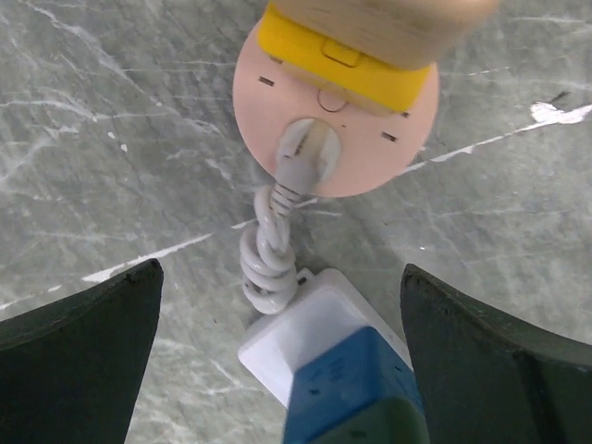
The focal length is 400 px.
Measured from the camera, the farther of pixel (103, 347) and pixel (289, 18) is pixel (289, 18).
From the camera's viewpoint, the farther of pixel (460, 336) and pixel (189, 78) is pixel (189, 78).
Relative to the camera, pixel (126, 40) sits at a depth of twenty-three centimetres.
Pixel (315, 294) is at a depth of twenty-two centimetres.
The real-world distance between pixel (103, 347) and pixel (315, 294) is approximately fourteen centimetres.
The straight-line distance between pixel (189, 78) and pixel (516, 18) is eighteen centimetres.
